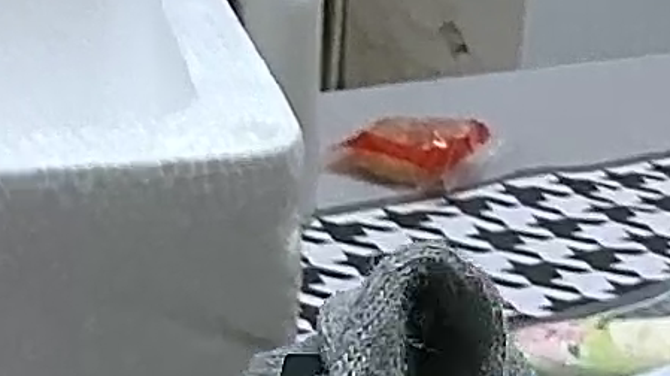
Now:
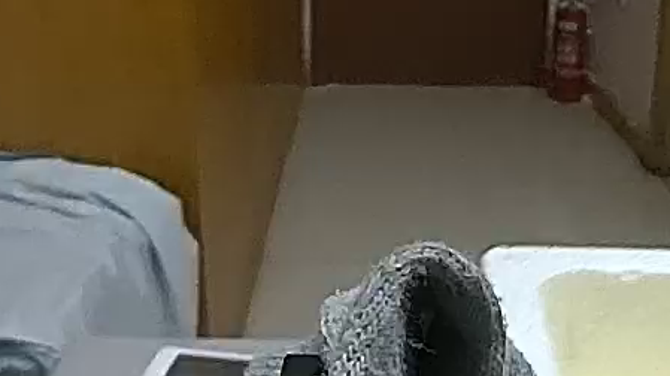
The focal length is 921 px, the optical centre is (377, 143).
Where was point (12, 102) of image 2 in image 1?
out of view
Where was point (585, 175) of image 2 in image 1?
hidden
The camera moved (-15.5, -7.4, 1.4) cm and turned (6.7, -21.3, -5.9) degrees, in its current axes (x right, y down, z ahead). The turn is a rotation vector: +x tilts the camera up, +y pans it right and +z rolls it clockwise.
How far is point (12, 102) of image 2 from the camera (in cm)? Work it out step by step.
In image 1: out of view, so can't triangulate
Estimated depth ≈ 142.0 cm
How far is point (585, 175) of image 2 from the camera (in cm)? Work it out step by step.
In image 1: hidden, so can't triangulate
Estimated depth ≈ 300.7 cm
